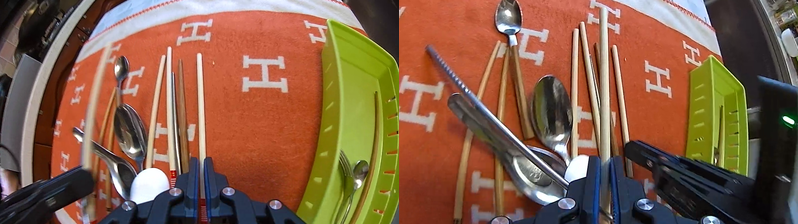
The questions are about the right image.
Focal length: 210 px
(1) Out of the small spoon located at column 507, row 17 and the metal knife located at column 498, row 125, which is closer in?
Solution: the metal knife
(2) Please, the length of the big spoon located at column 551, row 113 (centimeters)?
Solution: 6.3 centimeters
